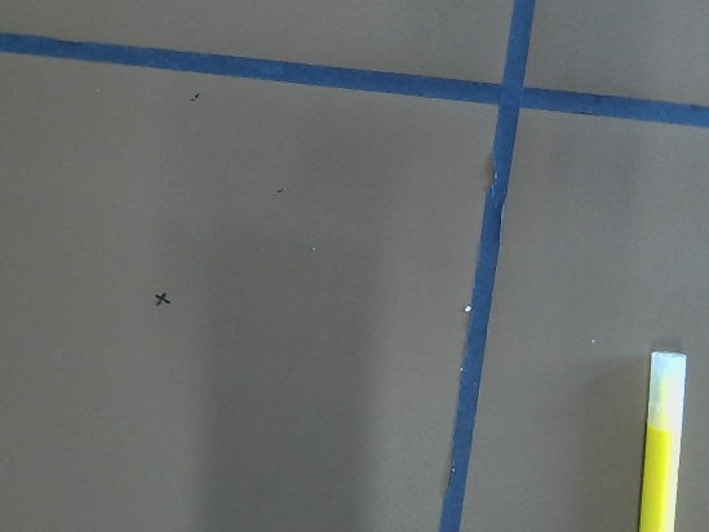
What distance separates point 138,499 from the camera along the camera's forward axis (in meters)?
0.33

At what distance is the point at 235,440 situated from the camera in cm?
32.0

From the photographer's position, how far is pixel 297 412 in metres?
0.32

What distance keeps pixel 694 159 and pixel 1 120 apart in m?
0.36

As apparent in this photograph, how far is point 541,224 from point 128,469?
254 mm

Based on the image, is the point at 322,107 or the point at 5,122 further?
the point at 5,122

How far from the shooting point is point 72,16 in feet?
1.04

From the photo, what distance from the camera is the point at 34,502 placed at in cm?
33.6

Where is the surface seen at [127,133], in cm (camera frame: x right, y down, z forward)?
(-11.9, -6.9, 31.6)

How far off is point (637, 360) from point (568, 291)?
0.159 feet

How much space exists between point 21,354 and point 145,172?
12.2 cm

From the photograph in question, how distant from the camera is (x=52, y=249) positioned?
32.5cm

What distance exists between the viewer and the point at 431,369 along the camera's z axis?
30.6 cm

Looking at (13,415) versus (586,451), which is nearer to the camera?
(586,451)

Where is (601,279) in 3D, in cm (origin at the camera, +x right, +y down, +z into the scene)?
(12.2, 0.7, 29.2)

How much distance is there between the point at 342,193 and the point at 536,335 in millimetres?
122

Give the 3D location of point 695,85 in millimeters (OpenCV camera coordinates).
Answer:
(164, -87, 281)

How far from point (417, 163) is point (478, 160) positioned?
3.0 cm

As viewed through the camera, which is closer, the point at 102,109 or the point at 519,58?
the point at 519,58

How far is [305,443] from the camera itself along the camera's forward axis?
31.6cm

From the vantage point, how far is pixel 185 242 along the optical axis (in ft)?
1.04
